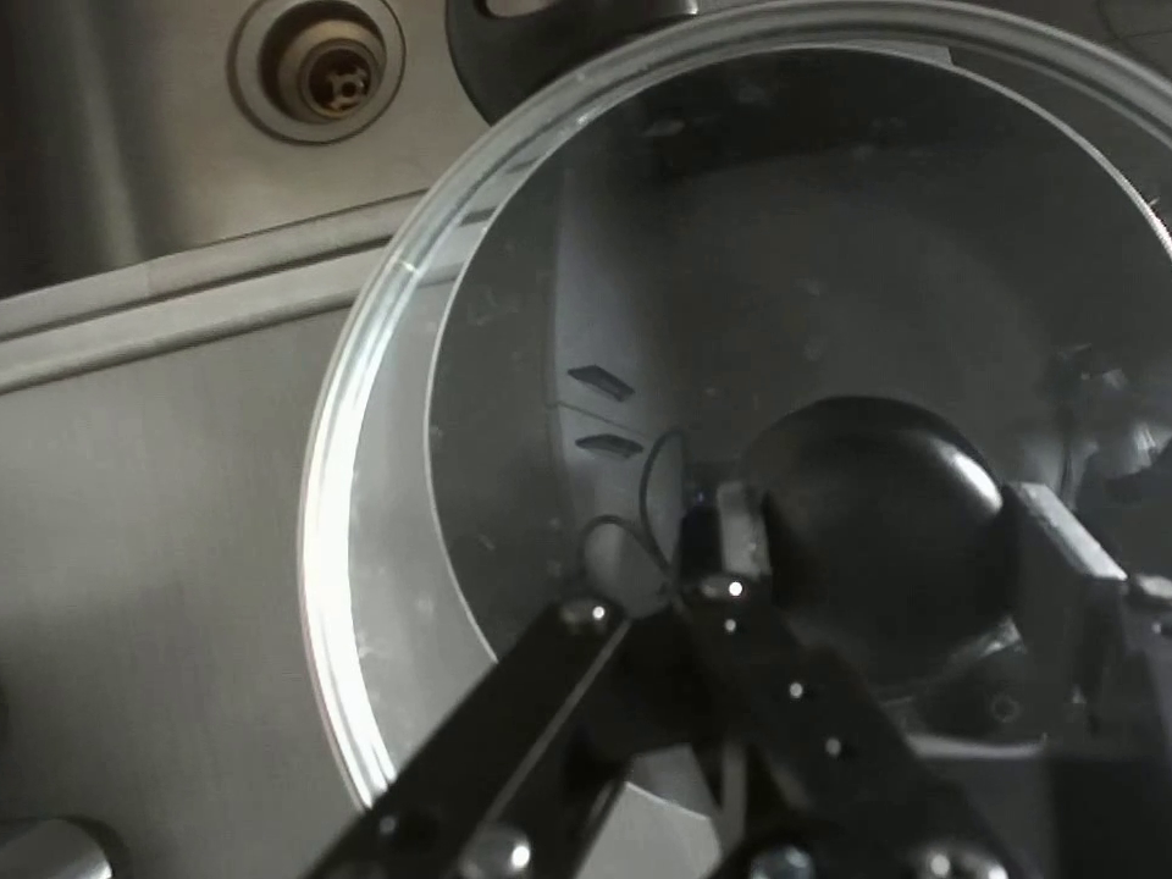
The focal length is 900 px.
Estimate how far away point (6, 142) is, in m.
0.576
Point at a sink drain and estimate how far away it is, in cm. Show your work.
Location: (318, 47)
Edges: (231, 71), (402, 71)
Size in the image = 402 - 231 = 171 px
True size ≈ 11.5 cm
Distance = focal length × true size / size in the image = 900 × 11.5 / 171 = 60.5 cm
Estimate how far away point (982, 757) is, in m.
0.097
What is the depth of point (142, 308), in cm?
39.6
